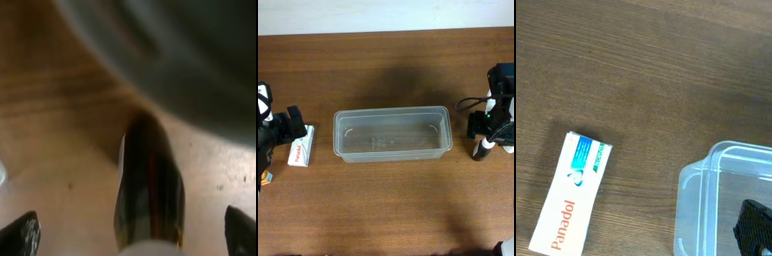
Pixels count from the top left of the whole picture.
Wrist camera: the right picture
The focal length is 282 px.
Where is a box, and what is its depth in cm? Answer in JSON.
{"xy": [571, 198], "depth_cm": 28.1}
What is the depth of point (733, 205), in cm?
33.3
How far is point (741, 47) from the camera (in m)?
0.403
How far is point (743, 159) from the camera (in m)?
0.283
